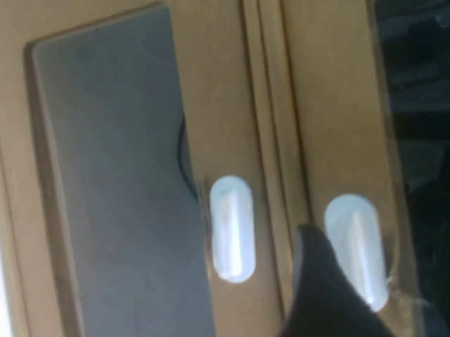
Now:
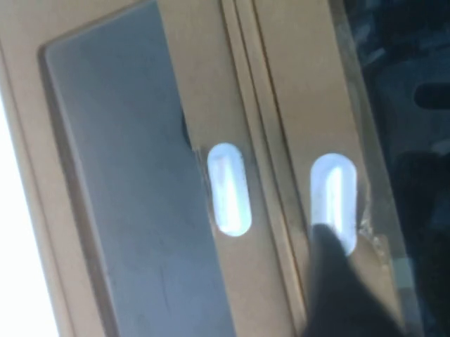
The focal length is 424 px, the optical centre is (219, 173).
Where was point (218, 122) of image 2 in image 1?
[226, 151]
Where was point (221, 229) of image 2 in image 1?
[218, 273]
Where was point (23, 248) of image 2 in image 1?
out of view
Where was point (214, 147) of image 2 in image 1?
[219, 179]
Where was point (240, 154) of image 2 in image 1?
[249, 189]
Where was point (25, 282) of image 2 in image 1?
out of view
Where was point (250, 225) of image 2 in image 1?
[253, 271]
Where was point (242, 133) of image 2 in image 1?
[254, 167]
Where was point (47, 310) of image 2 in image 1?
out of view
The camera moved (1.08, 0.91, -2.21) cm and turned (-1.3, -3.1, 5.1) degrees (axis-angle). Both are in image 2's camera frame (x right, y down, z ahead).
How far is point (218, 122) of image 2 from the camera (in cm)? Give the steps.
In image 1: (226, 151)
Lens distortion: small
With the camera's turn undone = (226, 151) rotated by (1.3, 3.1, -5.1) degrees = (247, 140)
Disparity in x = 247 - 218 = 29 px
Pixels from centre = 247 - 219 = 28 px
Depth = (focal length * move right - pixels from centre * move ahead) / disparity = (424 * 1.08 - 28 * (-2.21)) / 29 = (457.92 - (-61.88)) / 29 = 519.8 / 29 = 17.9 cm
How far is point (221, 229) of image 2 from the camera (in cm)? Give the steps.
In image 1: (218, 273)
Lens distortion: small
With the camera's turn undone = (218, 273) rotated by (1.3, 3.1, -5.1) degrees = (249, 262)
Disparity in y = 262 - 229 = 33 px
Pixels from centre = 262 - 173 = 89 px
Depth = (focal length * move down - pixels from centre * move ahead) / disparity = (424 * 0.91 - 89 * (-2.21)) / 33 = (385.84 - (-196.69)) / 33 = 582.53 / 33 = 17.7 cm
